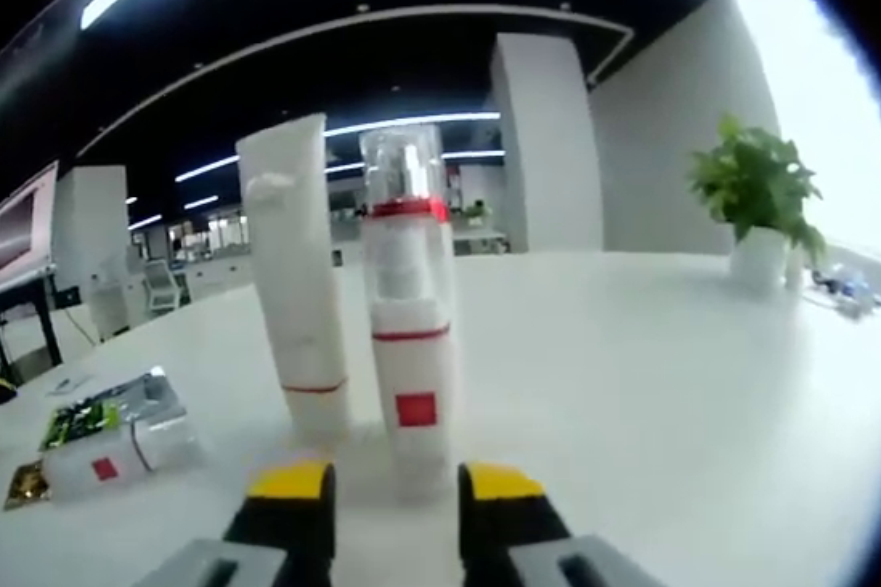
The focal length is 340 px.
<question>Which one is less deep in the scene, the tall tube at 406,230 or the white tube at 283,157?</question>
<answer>The tall tube.</answer>
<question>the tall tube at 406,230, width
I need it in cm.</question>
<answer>Approximately 2.9 centimetres.</answer>
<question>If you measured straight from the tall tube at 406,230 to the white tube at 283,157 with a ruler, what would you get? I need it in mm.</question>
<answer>Approximately 97 millimetres.</answer>
